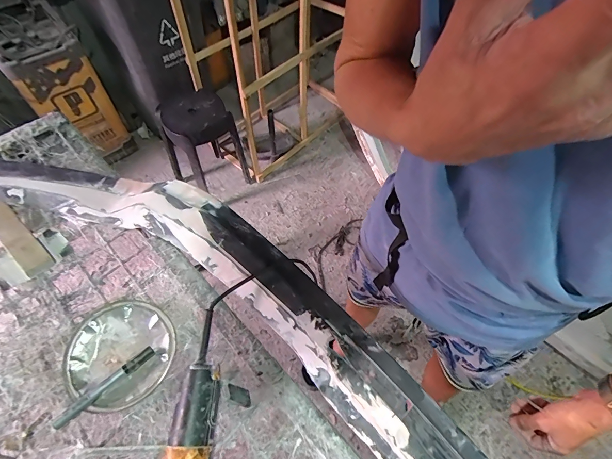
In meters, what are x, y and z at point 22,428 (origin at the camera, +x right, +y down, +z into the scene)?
(-0.385, 0.270, 0.451)

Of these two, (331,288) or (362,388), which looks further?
(331,288)

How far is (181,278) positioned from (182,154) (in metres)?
1.25

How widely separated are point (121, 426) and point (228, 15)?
1.06 metres

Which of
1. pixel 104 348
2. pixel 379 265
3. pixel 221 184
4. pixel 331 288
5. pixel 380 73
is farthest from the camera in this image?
pixel 221 184

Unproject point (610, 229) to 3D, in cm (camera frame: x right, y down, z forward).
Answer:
(20.9, 0.0, 22.8)

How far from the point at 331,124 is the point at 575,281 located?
1805mm

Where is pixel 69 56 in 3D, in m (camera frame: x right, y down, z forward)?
(-0.963, -0.702, 1.351)

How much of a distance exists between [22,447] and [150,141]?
166.8cm

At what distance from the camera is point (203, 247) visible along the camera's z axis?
1.749ft

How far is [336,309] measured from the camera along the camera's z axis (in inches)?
19.63

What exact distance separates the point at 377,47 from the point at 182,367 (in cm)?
48.9

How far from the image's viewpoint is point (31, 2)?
4.238 feet

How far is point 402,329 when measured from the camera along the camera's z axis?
1.28 metres

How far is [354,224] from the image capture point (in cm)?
154.3

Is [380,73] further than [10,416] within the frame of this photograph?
No

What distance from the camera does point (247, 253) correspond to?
0.53 meters

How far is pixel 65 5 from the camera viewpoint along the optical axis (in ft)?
4.60

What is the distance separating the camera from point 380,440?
1.367ft

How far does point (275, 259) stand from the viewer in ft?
1.72

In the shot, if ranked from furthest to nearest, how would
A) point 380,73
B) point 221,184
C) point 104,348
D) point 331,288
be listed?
point 221,184
point 331,288
point 104,348
point 380,73

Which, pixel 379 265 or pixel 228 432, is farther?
pixel 379 265

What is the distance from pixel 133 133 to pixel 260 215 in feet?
2.93
